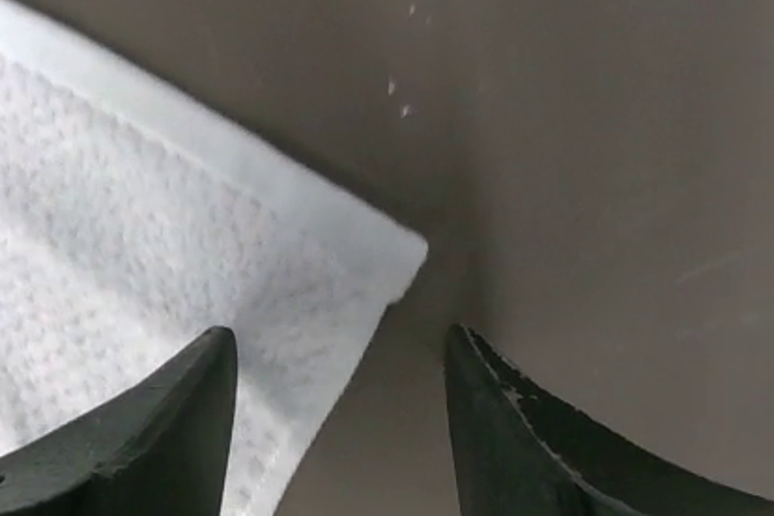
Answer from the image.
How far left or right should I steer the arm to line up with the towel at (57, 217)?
About 61mm left, I think.
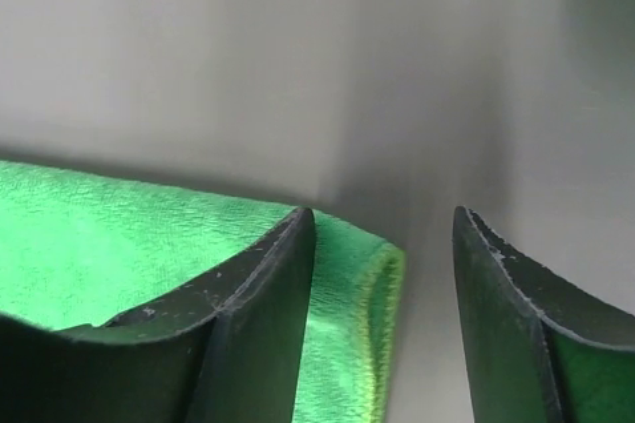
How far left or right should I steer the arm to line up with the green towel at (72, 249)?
About 100mm left, I think.
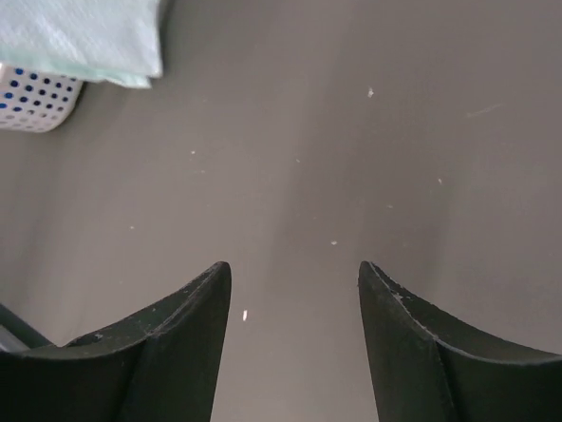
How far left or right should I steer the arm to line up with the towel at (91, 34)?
About 170mm left, I think.
